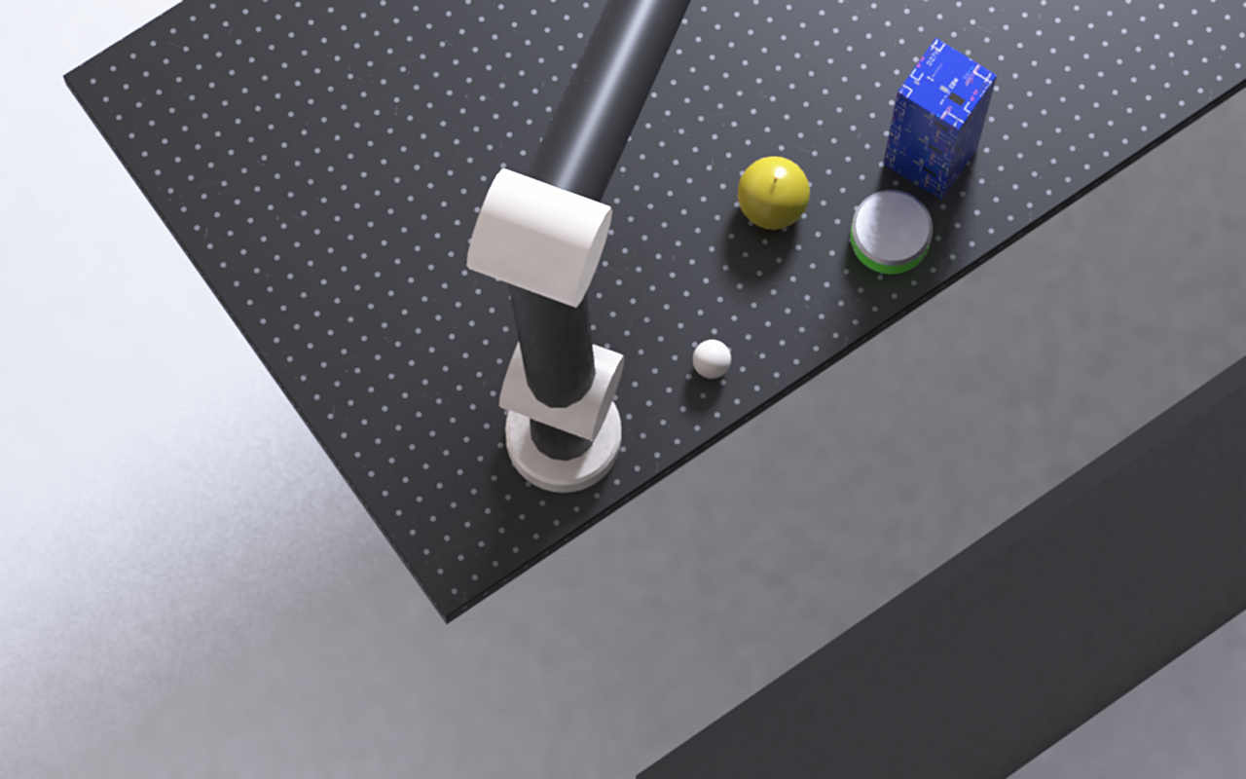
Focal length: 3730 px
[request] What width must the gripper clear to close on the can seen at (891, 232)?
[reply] 0.3 feet
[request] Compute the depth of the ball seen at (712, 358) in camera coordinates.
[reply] 12.7 feet
